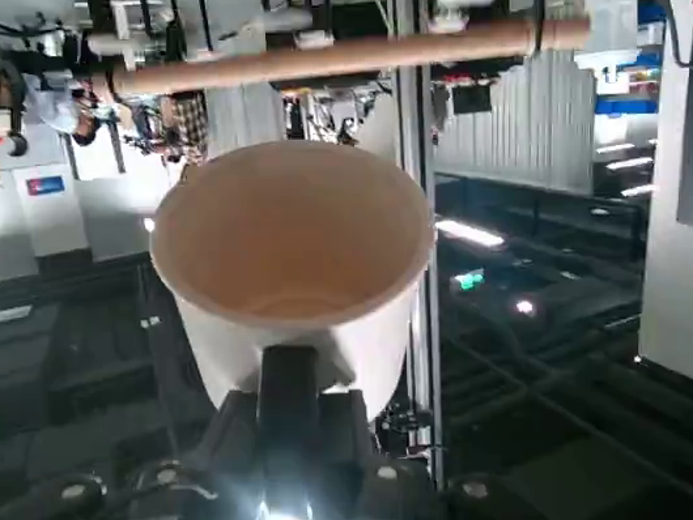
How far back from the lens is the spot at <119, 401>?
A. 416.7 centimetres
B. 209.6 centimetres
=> A.
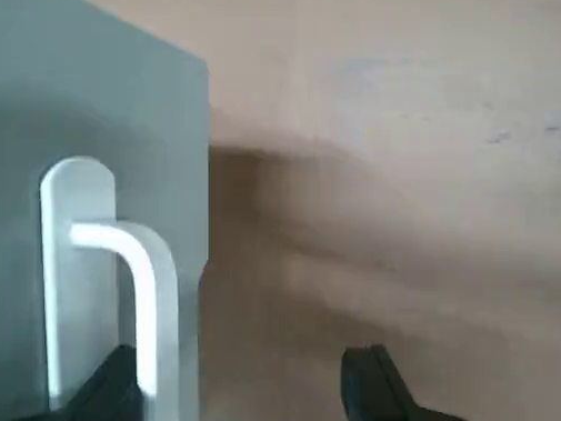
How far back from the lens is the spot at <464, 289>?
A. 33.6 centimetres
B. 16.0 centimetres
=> A.
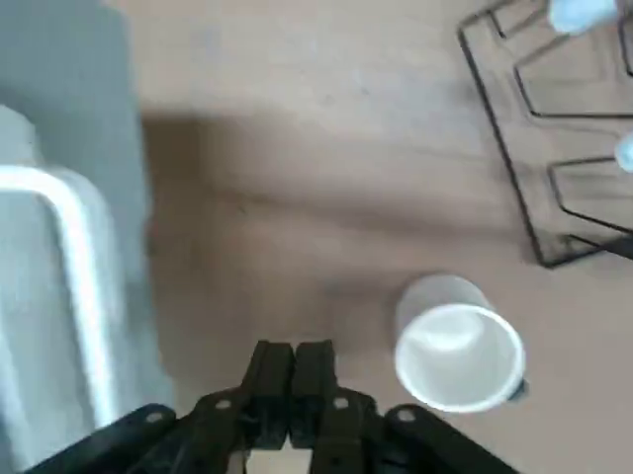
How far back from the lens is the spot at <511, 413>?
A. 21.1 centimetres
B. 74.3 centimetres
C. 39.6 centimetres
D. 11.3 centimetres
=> C.
